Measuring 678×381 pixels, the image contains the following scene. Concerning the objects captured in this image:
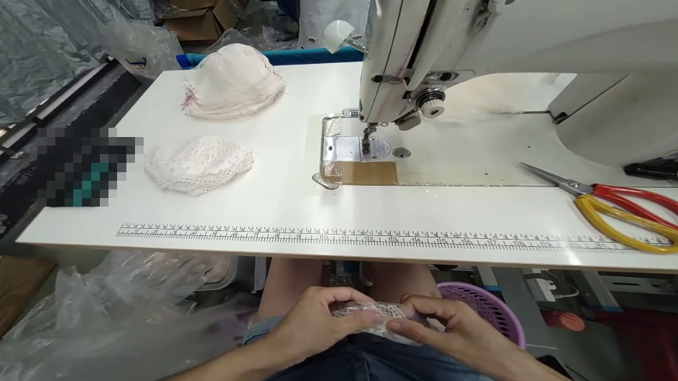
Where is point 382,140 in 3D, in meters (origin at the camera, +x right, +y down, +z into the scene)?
(0.062, -0.100, 0.360)

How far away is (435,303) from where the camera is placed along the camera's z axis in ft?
0.769

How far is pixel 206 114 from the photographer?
1.194 feet

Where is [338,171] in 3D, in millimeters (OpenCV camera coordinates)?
(-3, -34, 317)

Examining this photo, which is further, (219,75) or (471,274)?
(471,274)

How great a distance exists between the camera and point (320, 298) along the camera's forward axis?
0.728 ft

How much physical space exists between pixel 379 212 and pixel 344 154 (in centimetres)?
12.8

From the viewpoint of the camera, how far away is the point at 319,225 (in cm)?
26.3

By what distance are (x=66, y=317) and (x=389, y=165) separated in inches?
31.66

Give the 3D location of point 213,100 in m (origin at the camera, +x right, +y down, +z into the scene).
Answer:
(-0.207, -0.198, 0.353)

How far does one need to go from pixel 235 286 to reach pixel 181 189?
31.87 inches

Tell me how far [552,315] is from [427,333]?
3.310ft

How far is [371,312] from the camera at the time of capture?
231 mm

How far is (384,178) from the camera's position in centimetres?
31.3

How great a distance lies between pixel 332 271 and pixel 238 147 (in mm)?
856

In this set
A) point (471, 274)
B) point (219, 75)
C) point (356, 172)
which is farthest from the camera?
point (471, 274)

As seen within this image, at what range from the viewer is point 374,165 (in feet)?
1.077

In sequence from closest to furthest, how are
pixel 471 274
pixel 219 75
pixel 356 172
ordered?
1. pixel 356 172
2. pixel 219 75
3. pixel 471 274

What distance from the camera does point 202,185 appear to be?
10.66 inches

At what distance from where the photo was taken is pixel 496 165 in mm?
339

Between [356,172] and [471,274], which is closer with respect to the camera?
[356,172]

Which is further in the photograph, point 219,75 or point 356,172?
point 219,75

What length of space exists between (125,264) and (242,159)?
76.2cm
